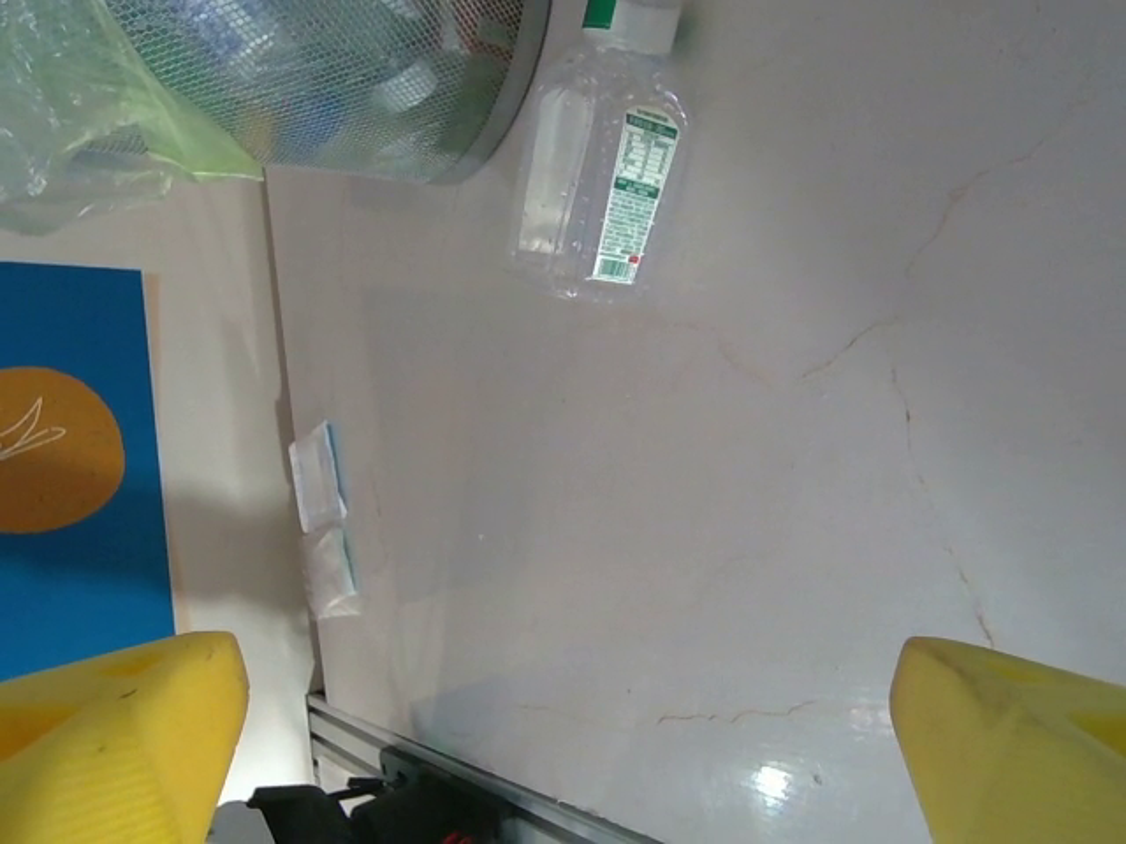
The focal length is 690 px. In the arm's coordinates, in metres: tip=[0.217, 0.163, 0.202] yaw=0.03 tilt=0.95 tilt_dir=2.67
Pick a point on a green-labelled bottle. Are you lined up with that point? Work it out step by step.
Green-labelled bottle: at (607, 176)
Spot straight below the gripper: (1042, 507)
Offset right in the picture ~ -0.153 m
Offset up in the picture ~ 0.127 m
Picture right, in the arm's axes = (cos(yaw), sin(yaw)) = (cos(0.03), sin(0.03)) = (1.000, 0.030)
Picture up, in the arm's axes = (-sin(yaw), cos(yaw)) = (-0.030, 1.000)
Move = offset right * picture right + offset up * picture up = -0.153 * (1.000, 0.030) + 0.127 * (-0.030, 1.000) = (-0.157, 0.122) m
Target = tip + move = (0.217, 0.163) + (-0.157, 0.122) = (0.060, 0.285) m
Length of the move = sqrt((-0.157)**2 + 0.122**2) = 0.199 m
Lined up (within 0.02 m)? 0.199 >= 0.02, so no
